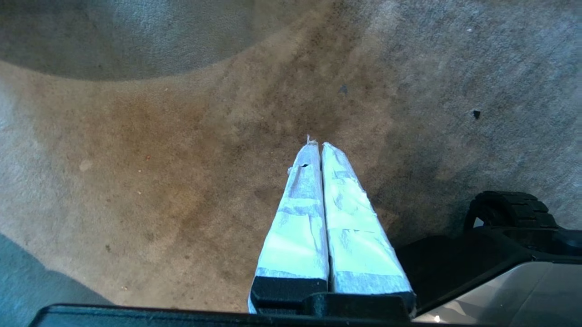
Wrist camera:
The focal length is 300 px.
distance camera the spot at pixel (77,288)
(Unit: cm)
Estimated at 65.2cm.
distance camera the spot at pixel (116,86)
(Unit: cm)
Estimated at 51.7cm.
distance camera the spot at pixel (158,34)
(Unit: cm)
Estimated at 49.2cm.
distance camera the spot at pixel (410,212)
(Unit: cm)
Estimated at 56.4cm.
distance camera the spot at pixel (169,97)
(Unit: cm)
Estimated at 51.9cm.
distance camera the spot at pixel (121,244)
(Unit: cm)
Estimated at 61.0cm.
